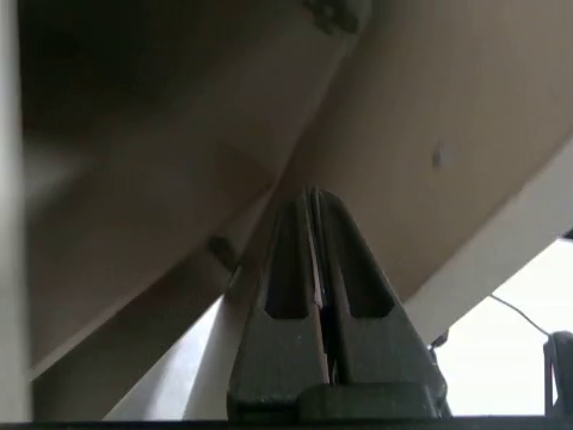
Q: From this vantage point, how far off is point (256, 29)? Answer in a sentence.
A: It's 46.0 cm away.
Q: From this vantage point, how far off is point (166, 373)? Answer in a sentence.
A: It's 68.5 cm away.
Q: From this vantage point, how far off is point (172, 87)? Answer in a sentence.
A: It's 54.4 cm away.
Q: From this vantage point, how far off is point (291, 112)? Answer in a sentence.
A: It's 50.0 cm away.
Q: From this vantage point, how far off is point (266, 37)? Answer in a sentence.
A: It's 46.0 cm away.
